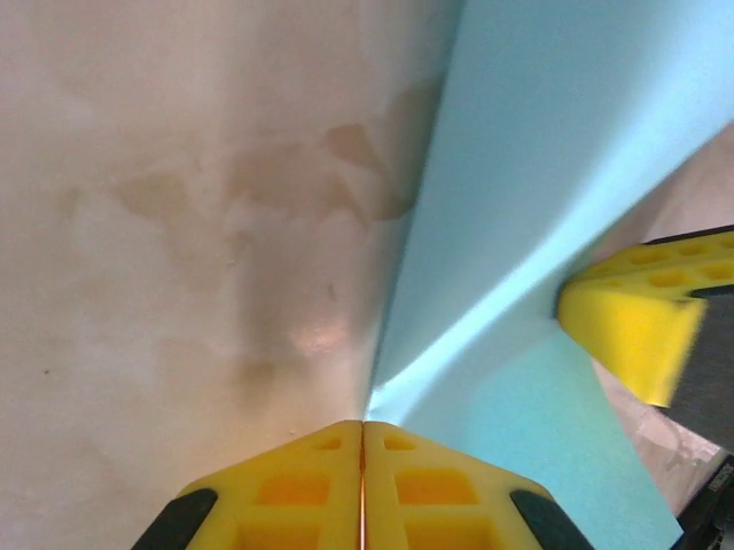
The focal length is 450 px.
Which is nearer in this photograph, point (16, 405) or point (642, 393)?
point (16, 405)

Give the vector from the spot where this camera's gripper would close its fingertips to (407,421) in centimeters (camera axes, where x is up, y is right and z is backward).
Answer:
(0.0, 1.1, -1.4)

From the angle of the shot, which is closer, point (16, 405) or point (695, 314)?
point (16, 405)

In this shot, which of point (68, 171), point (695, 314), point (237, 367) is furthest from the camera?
point (695, 314)

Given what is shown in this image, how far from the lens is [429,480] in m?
0.072

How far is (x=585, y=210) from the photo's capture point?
0.132 m

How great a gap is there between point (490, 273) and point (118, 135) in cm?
8.3

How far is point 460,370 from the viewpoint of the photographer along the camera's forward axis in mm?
115

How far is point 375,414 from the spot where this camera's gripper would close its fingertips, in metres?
0.010

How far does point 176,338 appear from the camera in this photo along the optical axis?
0.075 meters

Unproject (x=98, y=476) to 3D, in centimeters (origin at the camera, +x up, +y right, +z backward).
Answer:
(-3.2, -4.2, -7.2)

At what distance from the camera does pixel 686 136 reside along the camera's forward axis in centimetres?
16.8

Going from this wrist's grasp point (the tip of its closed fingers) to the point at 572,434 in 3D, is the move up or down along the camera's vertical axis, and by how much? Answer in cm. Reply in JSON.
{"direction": "down", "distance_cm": 2.5}

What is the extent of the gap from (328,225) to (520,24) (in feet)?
0.202

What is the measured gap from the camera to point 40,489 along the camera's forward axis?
6.8 centimetres

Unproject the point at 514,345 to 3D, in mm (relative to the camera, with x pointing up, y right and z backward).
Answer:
(-19, 44, -128)

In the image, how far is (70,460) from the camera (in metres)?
0.069

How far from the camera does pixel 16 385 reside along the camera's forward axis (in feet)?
0.205

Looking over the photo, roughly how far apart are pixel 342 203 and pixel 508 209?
4.4 centimetres

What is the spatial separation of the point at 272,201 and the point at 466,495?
0.057m

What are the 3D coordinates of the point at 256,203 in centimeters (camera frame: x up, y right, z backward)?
(1.3, -1.8, -7.7)

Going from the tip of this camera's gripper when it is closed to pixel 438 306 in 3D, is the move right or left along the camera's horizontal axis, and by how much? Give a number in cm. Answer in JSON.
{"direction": "right", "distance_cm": 1.7}

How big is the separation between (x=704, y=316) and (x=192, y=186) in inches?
4.77

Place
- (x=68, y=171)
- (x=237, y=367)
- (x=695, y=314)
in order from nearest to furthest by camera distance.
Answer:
(x=68, y=171)
(x=237, y=367)
(x=695, y=314)

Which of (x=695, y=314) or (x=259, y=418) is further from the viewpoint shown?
(x=695, y=314)

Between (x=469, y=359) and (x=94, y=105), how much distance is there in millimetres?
96

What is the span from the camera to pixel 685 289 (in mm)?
117
